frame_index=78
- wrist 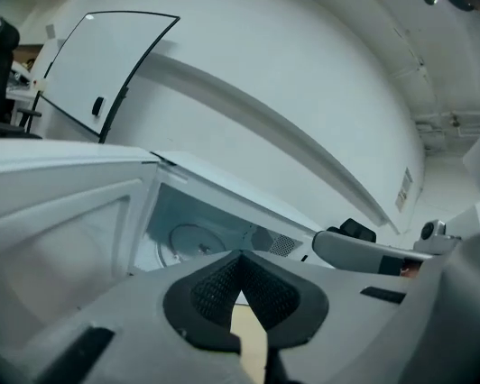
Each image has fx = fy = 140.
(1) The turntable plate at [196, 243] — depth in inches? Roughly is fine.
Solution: The depth is 15 in.
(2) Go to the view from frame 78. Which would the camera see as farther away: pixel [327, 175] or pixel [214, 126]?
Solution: Farther: pixel [327, 175]
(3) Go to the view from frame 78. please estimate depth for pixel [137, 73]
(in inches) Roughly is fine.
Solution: Roughly 27 in from the viewpoint.
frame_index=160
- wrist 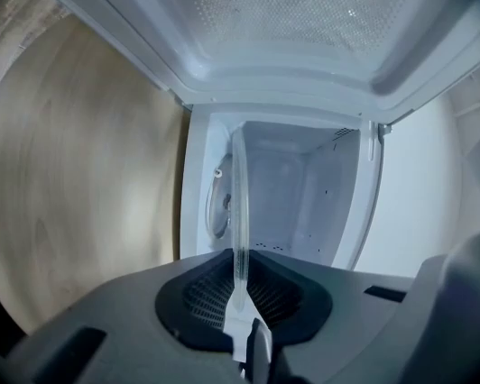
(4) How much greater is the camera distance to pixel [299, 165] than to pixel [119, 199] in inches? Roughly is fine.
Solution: It's 10 in deeper.
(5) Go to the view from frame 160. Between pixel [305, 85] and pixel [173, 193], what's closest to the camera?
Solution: Pixel [305, 85] is nearer the lens.
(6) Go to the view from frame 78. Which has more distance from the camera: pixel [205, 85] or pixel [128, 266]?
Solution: I think pixel [205, 85].
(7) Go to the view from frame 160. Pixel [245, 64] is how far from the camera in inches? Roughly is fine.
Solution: About 3 in from the camera.
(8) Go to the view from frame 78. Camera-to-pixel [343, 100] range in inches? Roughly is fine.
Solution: I'd say 31 in.
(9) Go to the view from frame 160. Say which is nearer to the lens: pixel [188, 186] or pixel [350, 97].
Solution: The nearer one is pixel [350, 97].
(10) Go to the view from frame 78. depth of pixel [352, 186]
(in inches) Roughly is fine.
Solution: 43 in.
